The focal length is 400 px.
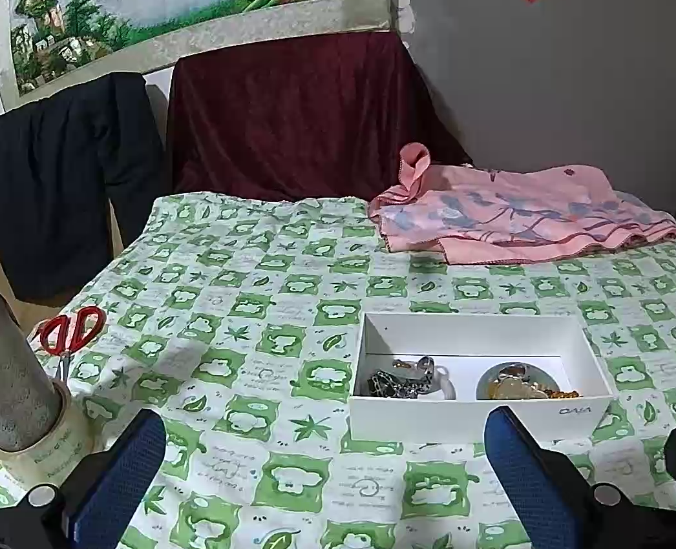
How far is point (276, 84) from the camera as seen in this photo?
23.94 inches

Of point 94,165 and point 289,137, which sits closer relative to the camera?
point 289,137

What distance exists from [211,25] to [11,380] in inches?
31.91

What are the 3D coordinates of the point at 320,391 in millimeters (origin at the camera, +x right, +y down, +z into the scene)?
(-13, 92, 304)

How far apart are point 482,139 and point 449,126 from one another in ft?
0.251

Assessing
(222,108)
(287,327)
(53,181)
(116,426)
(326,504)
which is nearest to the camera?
(326,504)

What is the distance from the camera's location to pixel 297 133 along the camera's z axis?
2.109 ft

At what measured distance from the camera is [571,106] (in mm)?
707

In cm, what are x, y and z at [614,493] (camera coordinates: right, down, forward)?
(6.0, 4.6, 6.1)

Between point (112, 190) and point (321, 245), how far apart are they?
54.6 cm

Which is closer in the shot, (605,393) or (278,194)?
(605,393)

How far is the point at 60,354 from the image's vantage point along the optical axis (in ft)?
1.156

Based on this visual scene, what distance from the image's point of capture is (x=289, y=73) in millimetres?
596

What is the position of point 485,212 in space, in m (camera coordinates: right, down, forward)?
(0.215, -0.093, 0.552)

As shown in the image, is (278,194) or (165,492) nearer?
(165,492)

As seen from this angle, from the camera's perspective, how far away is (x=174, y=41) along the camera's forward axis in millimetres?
742

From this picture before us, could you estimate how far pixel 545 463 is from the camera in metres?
0.076

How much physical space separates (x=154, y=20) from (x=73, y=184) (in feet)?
1.394

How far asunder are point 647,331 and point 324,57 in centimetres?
58.9

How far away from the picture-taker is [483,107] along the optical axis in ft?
2.477

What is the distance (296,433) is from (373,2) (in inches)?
30.01

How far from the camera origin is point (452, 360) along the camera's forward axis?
0.326m

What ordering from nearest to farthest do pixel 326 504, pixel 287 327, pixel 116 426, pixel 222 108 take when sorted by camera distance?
pixel 326 504
pixel 116 426
pixel 287 327
pixel 222 108
